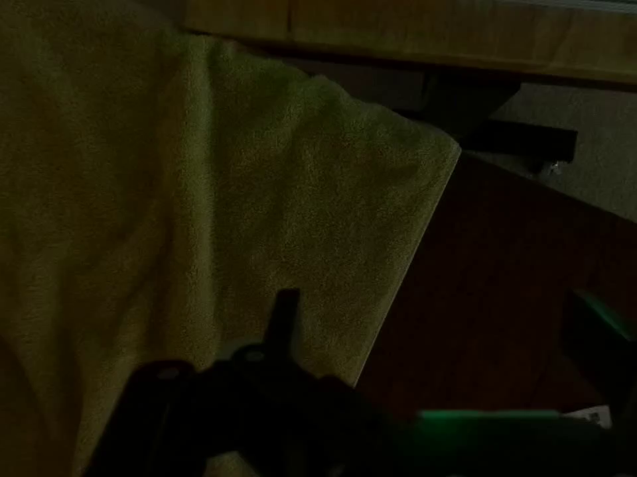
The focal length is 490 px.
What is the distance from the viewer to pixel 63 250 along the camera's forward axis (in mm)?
498

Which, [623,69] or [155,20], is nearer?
[623,69]

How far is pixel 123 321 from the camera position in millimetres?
495

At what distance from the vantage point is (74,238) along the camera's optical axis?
1.628ft

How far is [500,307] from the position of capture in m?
0.459

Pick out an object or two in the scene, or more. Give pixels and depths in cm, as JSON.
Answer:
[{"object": "table", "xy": [479, 278], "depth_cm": 46.0}, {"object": "plush tan towel", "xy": [313, 199], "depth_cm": 46.6}]

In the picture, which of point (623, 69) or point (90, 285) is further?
point (90, 285)

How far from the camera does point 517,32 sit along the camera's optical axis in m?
0.431

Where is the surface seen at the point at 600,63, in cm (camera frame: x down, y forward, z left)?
(-15.6, 42.3, -25.1)

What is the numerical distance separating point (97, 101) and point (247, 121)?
0.485 feet

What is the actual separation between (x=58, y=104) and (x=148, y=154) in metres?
0.103

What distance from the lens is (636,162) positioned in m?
1.112

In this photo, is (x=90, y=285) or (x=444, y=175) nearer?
(x=444, y=175)

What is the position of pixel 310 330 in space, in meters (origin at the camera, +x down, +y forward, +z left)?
(0.091, 0.476, 0.007)

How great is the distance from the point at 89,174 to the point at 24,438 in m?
0.293

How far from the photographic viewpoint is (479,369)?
46.8 centimetres

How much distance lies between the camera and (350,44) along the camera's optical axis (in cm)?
45.6

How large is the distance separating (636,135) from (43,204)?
1204 millimetres
